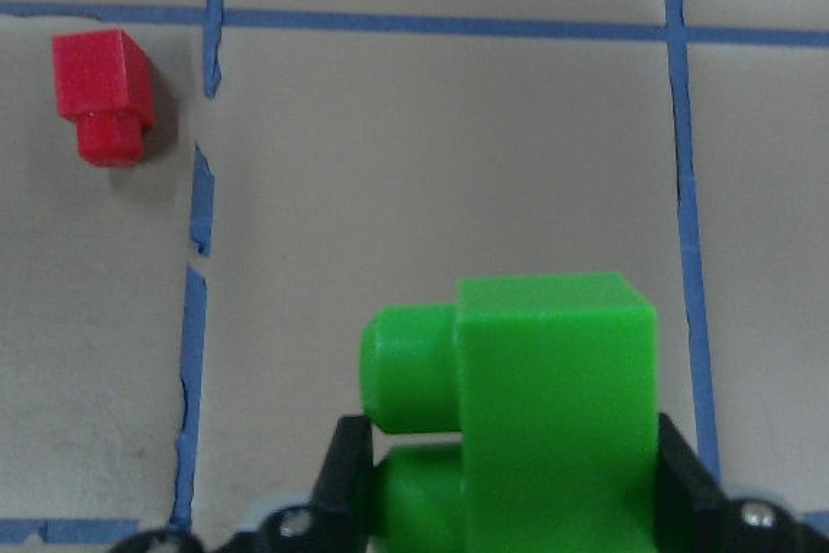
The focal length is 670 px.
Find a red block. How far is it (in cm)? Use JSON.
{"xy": [100, 67], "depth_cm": 29.8}
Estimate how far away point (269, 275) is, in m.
0.32
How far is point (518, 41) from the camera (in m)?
0.35
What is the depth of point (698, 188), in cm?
34.4
